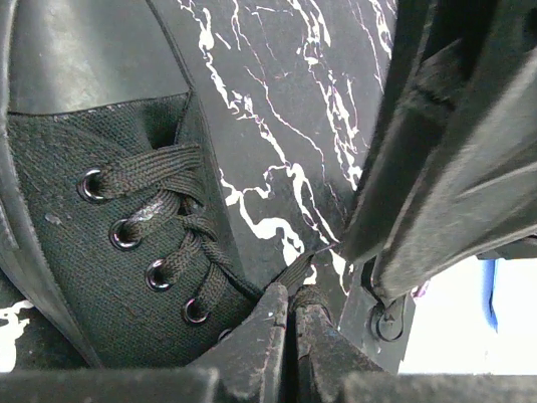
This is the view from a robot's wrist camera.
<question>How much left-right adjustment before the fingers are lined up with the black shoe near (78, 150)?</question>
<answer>left by 5.5cm</answer>
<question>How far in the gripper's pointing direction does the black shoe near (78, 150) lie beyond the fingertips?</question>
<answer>1.0cm</answer>
